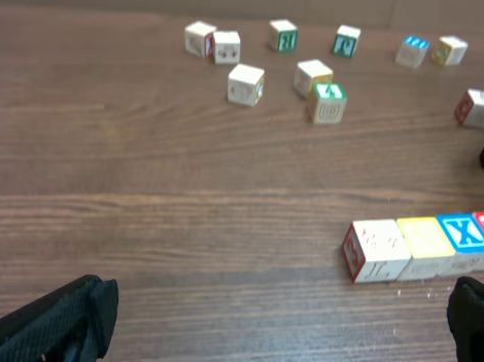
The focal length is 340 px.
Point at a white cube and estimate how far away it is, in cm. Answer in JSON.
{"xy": [244, 78], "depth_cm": 33.8}
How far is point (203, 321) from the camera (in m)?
0.194
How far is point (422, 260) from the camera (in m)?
0.209
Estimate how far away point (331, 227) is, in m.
0.253
